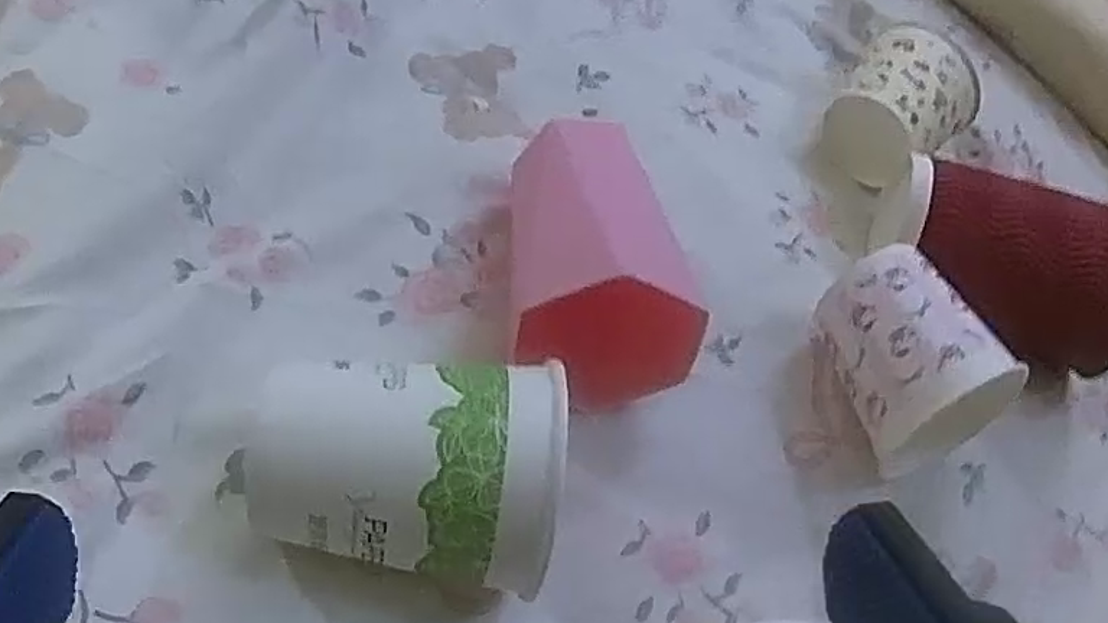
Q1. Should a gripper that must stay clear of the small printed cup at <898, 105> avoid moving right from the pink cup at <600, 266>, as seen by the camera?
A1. yes

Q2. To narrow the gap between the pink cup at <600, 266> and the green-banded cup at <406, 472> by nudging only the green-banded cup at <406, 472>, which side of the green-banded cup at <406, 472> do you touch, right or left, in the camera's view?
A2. left

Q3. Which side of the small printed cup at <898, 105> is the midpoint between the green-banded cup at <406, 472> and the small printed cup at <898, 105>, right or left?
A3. left

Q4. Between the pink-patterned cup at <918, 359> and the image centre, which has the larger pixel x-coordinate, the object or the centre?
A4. the object

